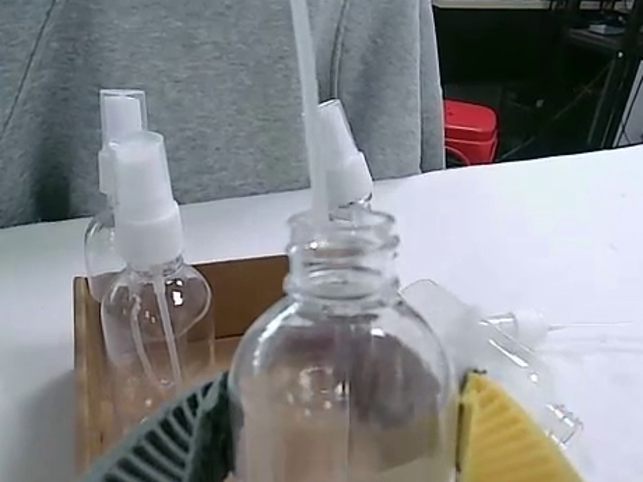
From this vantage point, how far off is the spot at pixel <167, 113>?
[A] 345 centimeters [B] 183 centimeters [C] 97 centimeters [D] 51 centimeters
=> D
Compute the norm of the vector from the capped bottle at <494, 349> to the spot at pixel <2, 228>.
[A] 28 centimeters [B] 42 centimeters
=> B
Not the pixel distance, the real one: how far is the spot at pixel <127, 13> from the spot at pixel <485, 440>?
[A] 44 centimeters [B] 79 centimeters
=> A
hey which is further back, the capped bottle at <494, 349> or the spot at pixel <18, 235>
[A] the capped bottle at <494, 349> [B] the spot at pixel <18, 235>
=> B
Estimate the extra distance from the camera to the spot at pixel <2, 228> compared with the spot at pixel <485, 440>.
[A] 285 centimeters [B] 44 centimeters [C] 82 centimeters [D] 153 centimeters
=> B
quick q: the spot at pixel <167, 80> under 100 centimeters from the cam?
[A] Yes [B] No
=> A
